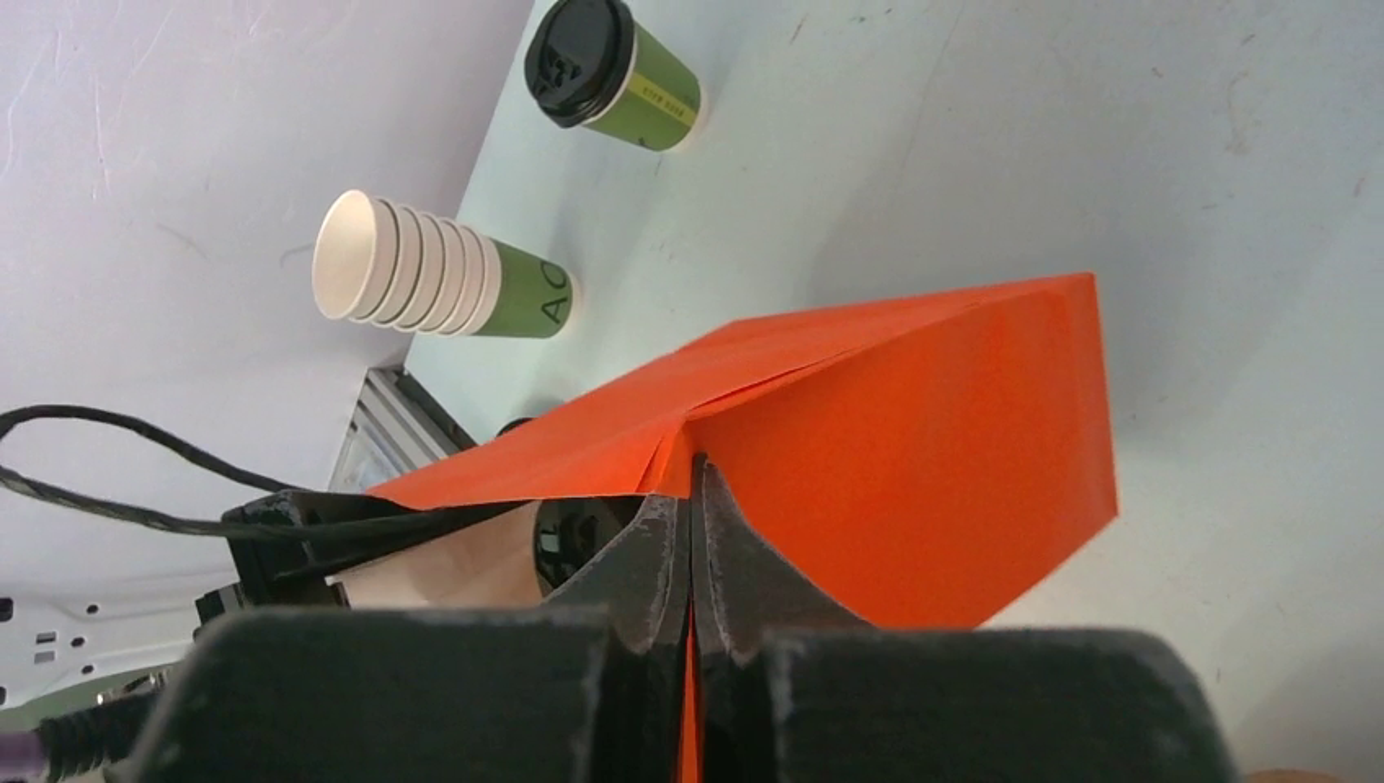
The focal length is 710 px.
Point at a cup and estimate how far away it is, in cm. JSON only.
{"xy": [612, 85], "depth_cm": 45.3}
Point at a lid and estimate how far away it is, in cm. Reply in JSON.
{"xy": [578, 56], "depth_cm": 46.2}
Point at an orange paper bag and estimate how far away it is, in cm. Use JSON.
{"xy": [896, 420], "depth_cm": 19.2}
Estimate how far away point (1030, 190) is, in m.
0.393
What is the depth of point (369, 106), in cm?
67.9
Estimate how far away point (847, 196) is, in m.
0.463
